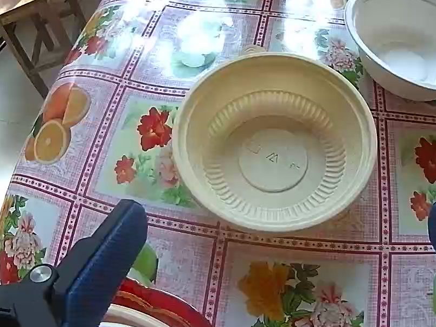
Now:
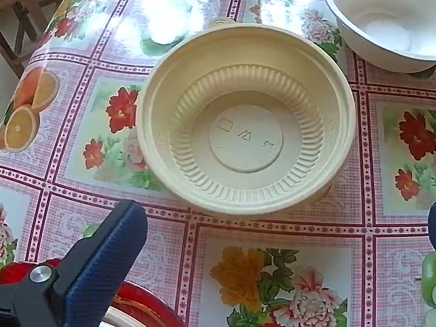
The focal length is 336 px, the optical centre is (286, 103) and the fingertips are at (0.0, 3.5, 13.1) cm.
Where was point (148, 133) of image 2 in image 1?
[183, 153]
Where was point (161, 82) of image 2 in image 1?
[195, 105]
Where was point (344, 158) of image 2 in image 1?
[364, 181]
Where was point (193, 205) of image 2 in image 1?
[223, 221]
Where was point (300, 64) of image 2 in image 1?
[325, 92]
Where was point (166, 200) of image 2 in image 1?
[196, 216]
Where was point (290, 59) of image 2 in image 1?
[315, 87]
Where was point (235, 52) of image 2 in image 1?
[264, 78]
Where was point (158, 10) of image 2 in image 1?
[187, 33]
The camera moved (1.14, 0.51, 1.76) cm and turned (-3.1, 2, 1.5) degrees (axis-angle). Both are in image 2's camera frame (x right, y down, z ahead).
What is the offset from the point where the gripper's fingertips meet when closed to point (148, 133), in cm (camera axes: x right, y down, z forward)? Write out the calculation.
In image 1: (183, 153)
Lens distortion: too large to triangulate
Depth ≈ 20.2 cm
Right of the camera ≈ -8.9 cm
Down from the camera ≈ 1.9 cm
Offset = (right, down, depth) - fingertips = (-8.9, 1.9, 20.2) - (0.0, 3.5, 13.1) = (-8.9, -1.6, 7.1) cm
Between the fingers? no
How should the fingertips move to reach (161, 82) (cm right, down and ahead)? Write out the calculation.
In image 1: (195, 105)
Lens distortion: too large to triangulate
Depth ≈ 22.5 cm
Right of the camera ≈ -8.8 cm
Down from the camera ≈ -1.5 cm
Offset = (right, down, depth) - fingertips = (-8.8, -1.5, 22.5) - (0.0, 3.5, 13.1) = (-8.8, -5.0, 9.4) cm
Between the fingers? no
